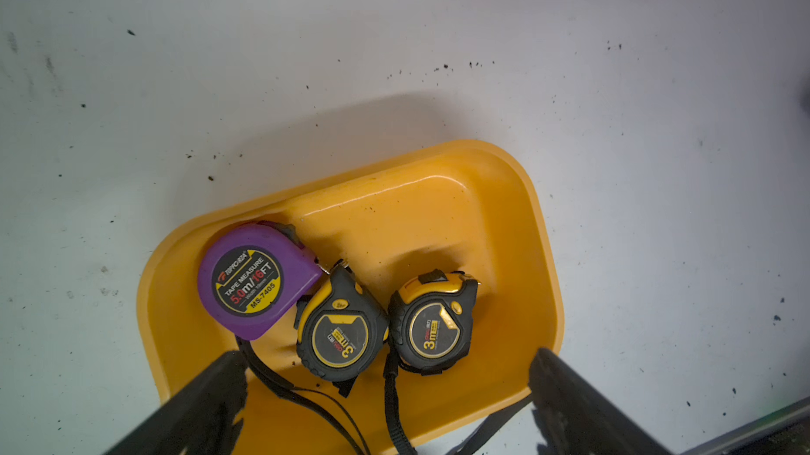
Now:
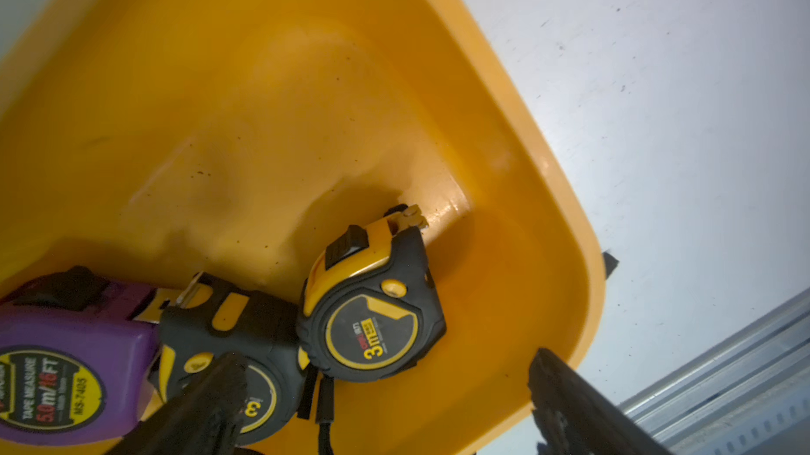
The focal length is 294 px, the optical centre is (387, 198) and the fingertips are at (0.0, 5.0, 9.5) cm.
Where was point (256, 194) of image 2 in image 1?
[390, 232]
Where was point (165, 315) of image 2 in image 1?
[339, 268]
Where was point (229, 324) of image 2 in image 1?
[360, 291]
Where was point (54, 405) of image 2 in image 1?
[246, 293]
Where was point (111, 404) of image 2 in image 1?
[274, 309]
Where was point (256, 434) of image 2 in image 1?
[339, 372]
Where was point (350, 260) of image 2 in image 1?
[438, 283]
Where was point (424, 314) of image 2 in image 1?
[463, 333]
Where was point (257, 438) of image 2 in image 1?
[338, 376]
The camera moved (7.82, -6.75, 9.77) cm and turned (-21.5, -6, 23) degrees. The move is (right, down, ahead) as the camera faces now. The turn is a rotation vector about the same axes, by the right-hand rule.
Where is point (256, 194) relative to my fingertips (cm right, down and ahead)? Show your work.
Match in image 1: (390, 232)
Lens distortion: small
Without the rotation = (390, 232) rotated by (21.5, 6, -23) degrees = (412, 112)
Shift in x = 412 - 256 = 156 px
Pixels from centre = 412 - 387 = 25 px
Depth = (focal length · move right - pixels from centre · move ahead) / shift = (294 · 7.82 - 25 · 9.77) / 156 = (2299.08 - 244.25) / 156 = 2054.83 / 156 = 13.2 cm
Right of the camera = (x - centre x) · depth / focal length = (256 - 387) · 13.2 / 294 = -5.9 cm
Down from the camera = (y - centre y) · depth / focal length = (194 - 198) · 13.2 / 294 = -0.2 cm
Offset = (right, down, depth) - fingertips = (-5.9, -0.2, 13.2) - (0.0, 5.0, 9.5) = (-5.9, -5.2, 3.7) cm
Is that point where the fingertips would close? no
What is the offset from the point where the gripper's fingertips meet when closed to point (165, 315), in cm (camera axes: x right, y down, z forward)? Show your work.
Match in image 1: (339, 268)
Lens distortion: small
Without the rotation = (339, 268) rotated by (21.5, 6, -23) degrees = (379, 165)
Shift in x = 379 - 165 = 214 px
Pixels from centre = 379 - 387 = -8 px
Depth = (focal length · move right - pixels from centre · move ahead) / shift = (294 · 7.82 - (-8) · 9.77) / 214 = (2299.08 - (-78.16)) / 214 = 2377.24 / 214 = 11.1 cm
Right of the camera ≈ -8.4 cm
Down from the camera ≈ 4.1 cm
Offset = (right, down, depth) - fingertips = (-8.4, 4.1, 11.1) - (0.0, 5.0, 9.5) = (-8.4, -0.9, 1.6) cm
Is that point where the fingertips would close? no
